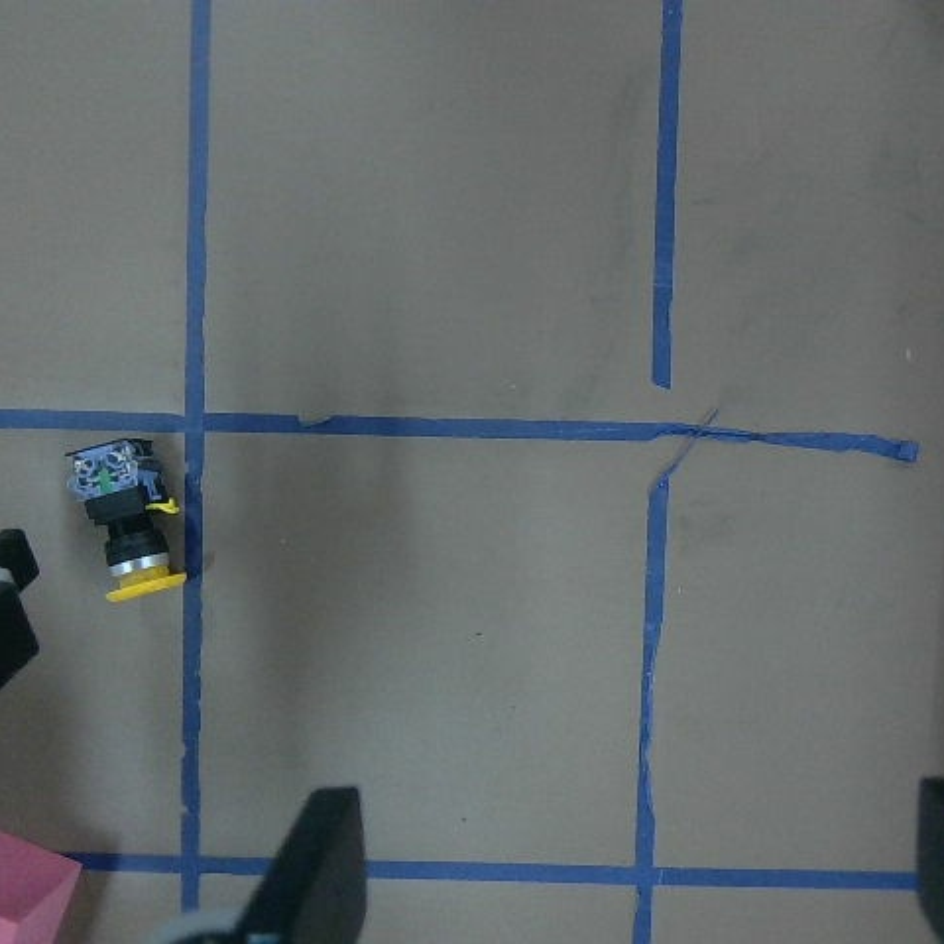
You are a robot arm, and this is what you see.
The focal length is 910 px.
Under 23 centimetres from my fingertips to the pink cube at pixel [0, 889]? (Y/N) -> N
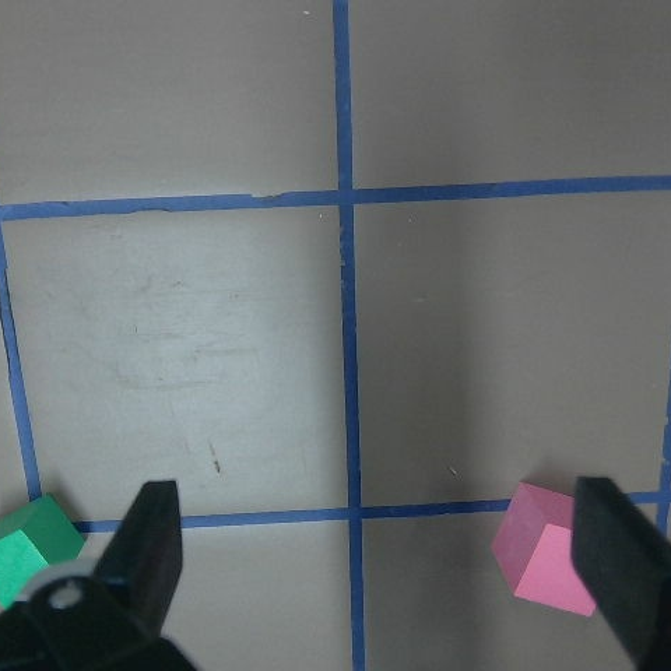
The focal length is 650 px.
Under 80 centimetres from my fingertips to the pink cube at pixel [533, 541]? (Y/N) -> Y
